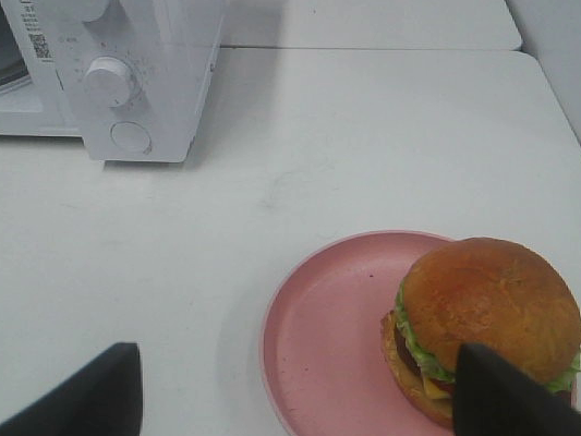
If I drag the round button at (131, 136) straight away from the burger, which way does it move in the image, left or right?
Answer: left
To set a block down between the burger and the round button at (131, 136) in the image, which side of the round button at (131, 136) should it go on, left or right?
Answer: right
Which way should the gripper drift, left or right, to bump into the microwave at (111, 73)?
Answer: left
